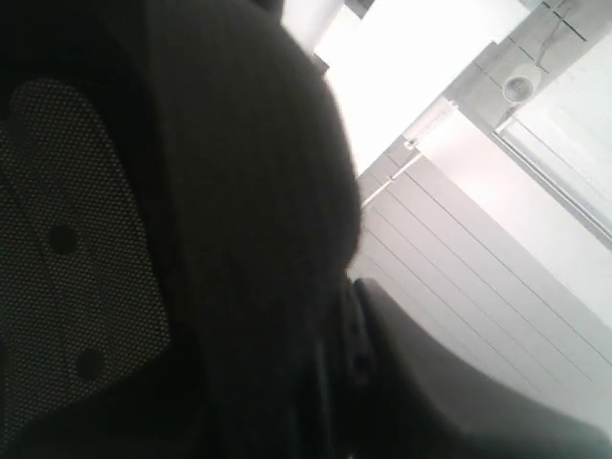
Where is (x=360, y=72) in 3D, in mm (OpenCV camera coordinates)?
(325, -774, 2693)

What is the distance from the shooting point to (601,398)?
181.31 inches

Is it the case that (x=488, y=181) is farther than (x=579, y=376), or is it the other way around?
(x=579, y=376)

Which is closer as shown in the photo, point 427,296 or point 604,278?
point 604,278

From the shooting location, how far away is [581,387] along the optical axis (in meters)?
4.72

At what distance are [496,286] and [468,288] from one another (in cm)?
34.5

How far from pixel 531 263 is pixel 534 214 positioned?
186.6cm

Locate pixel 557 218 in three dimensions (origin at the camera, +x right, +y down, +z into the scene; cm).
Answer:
(144.6, 6.1, 270.5)

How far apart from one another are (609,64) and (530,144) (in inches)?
20.76

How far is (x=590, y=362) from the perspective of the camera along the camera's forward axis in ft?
14.83

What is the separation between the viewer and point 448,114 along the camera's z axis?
284.8 cm

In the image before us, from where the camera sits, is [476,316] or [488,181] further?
[476,316]

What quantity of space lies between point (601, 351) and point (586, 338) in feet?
0.56

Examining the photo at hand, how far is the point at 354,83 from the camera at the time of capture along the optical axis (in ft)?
9.02

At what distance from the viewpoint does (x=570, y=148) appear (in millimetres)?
2290

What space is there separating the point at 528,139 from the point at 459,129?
0.50 metres

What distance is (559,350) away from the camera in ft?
15.39

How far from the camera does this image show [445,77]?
8.597 ft

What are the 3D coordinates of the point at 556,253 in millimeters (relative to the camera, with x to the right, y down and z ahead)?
(1508, 276, 2844)

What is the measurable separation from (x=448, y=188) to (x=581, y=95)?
253.7 centimetres

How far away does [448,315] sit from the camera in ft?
18.23
